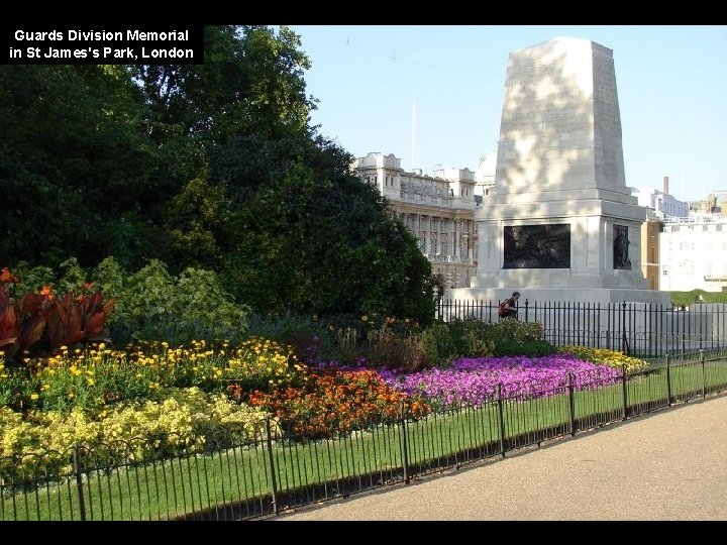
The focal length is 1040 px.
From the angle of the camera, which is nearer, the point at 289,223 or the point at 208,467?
the point at 208,467

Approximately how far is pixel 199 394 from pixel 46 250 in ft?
25.6

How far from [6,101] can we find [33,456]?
45.5 feet

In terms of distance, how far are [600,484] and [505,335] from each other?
1380 centimetres

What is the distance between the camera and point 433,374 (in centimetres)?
1869

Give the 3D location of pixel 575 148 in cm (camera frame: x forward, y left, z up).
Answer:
(3045, -619, 362)

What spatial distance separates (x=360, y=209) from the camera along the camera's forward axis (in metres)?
22.8

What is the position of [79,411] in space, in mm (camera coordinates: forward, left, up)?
(12180, 3329, -1626)

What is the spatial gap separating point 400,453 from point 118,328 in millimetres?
6805

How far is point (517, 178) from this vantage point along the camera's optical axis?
104 ft

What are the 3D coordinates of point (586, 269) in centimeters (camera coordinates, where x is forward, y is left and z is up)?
(2966, -635, 7)

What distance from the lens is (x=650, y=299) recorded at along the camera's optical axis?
30.8m

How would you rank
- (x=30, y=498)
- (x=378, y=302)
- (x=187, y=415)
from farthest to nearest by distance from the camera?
(x=378, y=302) > (x=187, y=415) > (x=30, y=498)

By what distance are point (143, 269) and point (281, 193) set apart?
405 cm

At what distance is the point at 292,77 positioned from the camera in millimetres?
42375

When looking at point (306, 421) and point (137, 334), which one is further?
point (137, 334)

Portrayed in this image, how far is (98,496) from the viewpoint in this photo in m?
9.75

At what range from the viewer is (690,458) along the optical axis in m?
12.4

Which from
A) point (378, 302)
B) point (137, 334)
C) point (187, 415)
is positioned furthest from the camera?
point (378, 302)

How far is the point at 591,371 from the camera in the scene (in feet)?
62.6

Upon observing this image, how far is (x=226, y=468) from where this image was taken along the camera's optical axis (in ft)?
36.2

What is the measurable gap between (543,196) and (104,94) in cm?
1285

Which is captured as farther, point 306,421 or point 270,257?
point 270,257
